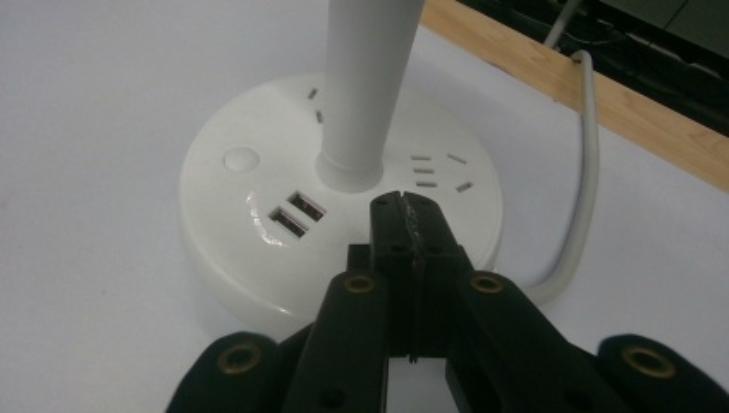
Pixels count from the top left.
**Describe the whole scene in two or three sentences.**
A white round base with a thick upright stem sits on a pale surface, with socket slots, two USB ports and a round button on its top. A dark gripper with brass-coloured rings reaches in from the bottom edge. A pale cable curves along the right side towards a light wooden edge, with a dark area beyond it.

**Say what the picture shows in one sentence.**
A dark gripper is in front of a round white base with power sockets, two USB ports and an upright white stem, standing on a pale surface.

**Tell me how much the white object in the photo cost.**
Can't tell from the photo.

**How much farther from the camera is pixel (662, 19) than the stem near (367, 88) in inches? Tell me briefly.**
My estimate is 44.7 inches.

